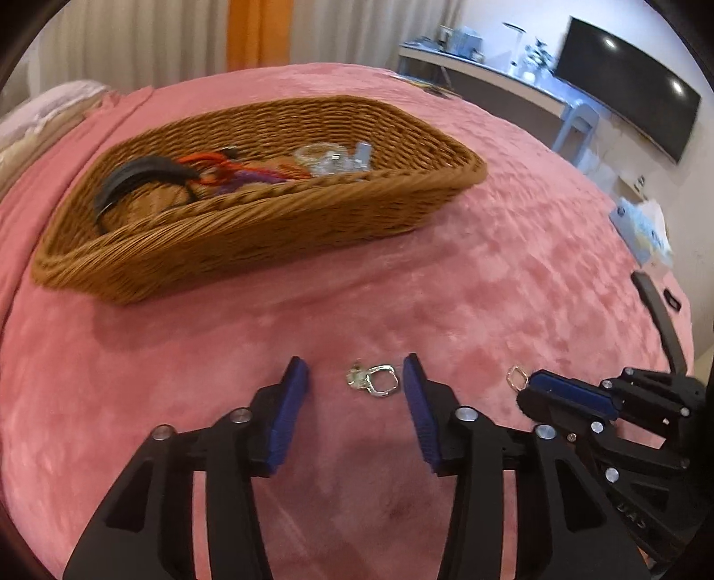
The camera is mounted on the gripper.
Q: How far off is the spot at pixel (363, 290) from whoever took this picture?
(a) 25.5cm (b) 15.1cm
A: (b) 15.1cm
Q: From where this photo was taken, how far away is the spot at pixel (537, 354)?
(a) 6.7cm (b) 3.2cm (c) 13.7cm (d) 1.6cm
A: (c) 13.7cm
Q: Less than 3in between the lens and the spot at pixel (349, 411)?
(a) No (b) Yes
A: (a) No
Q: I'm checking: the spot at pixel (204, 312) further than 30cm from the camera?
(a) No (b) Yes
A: (a) No
